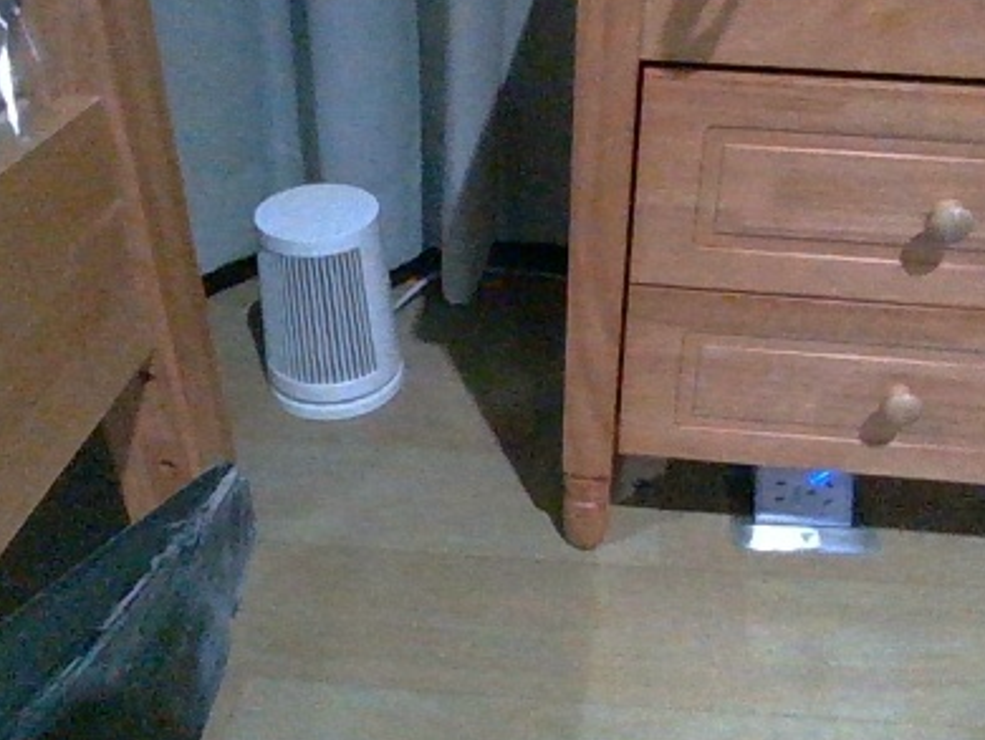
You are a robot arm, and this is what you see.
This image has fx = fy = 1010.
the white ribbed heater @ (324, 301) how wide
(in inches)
I'd say 4.6in.
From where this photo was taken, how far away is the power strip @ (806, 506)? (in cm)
Approximately 81.5cm.
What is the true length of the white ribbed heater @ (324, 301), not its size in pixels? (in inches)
Estimated 8.5in.
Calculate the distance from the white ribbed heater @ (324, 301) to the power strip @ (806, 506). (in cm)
Just about 44.3cm.
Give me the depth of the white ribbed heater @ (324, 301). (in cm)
88.3cm from the camera.
